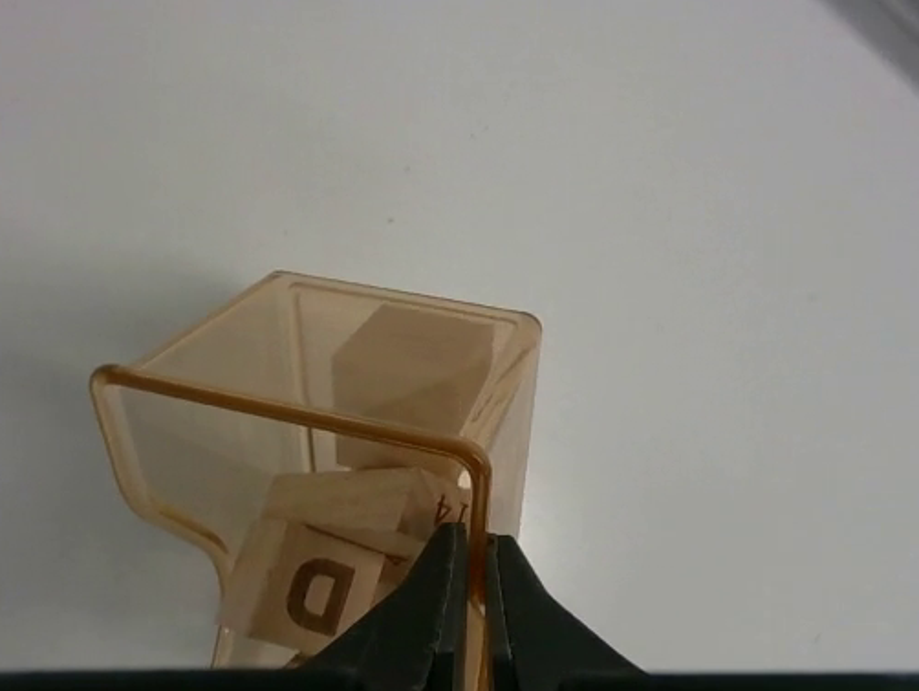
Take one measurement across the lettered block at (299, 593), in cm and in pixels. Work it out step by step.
Actual size ≈ 2.5 cm
Opposite edges: (280, 644), (323, 531)
Apparent size = √((323 − 280)² + (644 − 531)²) = 121 px
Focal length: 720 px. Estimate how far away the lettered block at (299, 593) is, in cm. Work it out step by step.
Depth = focal length × actual size ÷ apparent size = 720 × 2.5 ÷ 121 = 14.9 cm
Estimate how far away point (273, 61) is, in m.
0.274
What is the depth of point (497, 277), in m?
0.309
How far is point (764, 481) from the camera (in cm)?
36.5
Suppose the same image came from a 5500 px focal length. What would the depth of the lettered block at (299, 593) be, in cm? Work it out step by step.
Depth = focal length × actual size ÷ apparent size = 5500 × 2.5 ÷ 121 = 113.6 cm
